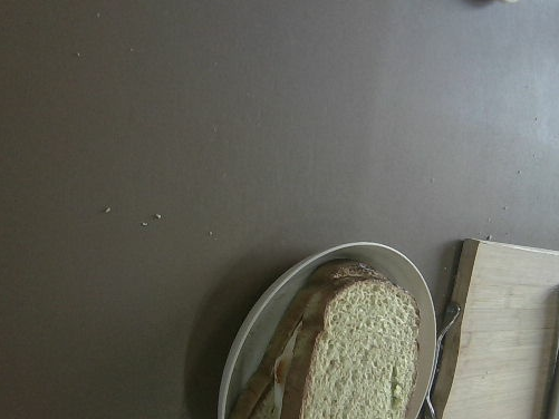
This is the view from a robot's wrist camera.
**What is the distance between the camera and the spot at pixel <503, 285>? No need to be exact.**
The camera sees the spot at pixel <503, 285> at a depth of 488 mm.

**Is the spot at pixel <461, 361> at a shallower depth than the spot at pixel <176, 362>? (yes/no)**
No

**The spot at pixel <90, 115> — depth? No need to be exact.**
The camera is separated from the spot at pixel <90, 115> by 266 mm.

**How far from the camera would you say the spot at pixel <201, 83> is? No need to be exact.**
The distance from the camera to the spot at pixel <201, 83> is 298 mm.

